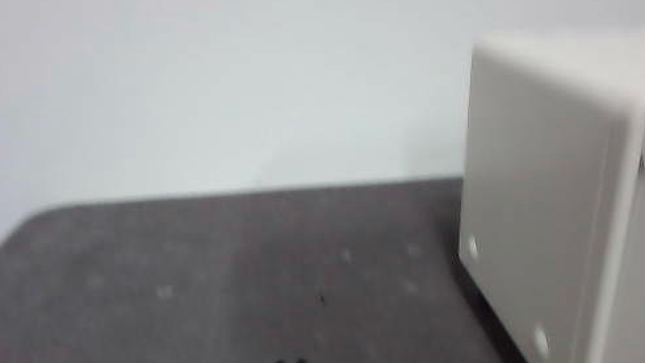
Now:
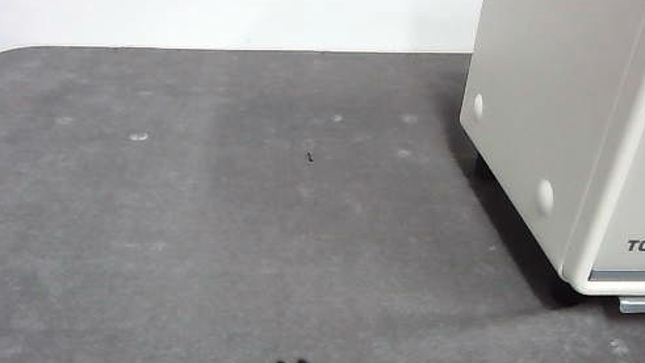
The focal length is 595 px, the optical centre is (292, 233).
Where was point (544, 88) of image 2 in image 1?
[525, 242]
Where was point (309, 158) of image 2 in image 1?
[322, 301]
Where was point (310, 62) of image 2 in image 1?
[317, 198]
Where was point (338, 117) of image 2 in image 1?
[347, 255]
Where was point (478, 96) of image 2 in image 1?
[472, 241]
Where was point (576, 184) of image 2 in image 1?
[564, 335]
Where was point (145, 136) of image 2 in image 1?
[170, 290]
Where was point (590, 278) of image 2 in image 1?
out of view
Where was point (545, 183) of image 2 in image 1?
[540, 331]
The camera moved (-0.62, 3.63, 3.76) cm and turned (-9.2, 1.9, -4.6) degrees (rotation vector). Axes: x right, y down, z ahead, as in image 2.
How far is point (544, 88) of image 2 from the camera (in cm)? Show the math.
Match in image 1: (525, 242)
Lens distortion: small
With the camera's turn undone = (525, 242) rotated by (9.2, -1.9, 4.6) degrees = (507, 164)
Shift in y = 164 - 88 = 76 px
Pixels from centre = 164 - 233 = -69 px
Depth = (focal length · move down - pixels from centre · move ahead) / shift = (595 · 3.63 - (-69) · 3.76) / 76 = (2159.85 - (-259.44)) / 76 = 2419.29 / 76 = 31.8 cm
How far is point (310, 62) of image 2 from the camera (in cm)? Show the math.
Match in image 1: (317, 198)
Lens distortion: small
With the camera's turn undone = (317, 198) rotated by (9.2, -1.9, 4.6) degrees = (304, 102)
Shift in y = 102 - 62 = 40 px
Pixels from centre = 102 - 233 = -131 px
Depth = (focal length · move down - pixels from centre · move ahead) / shift = (595 · 3.63 - (-131) · 3.76) / 40 = (2159.85 - (-492.56)) / 40 = 2652.41 / 40 = 66.3 cm
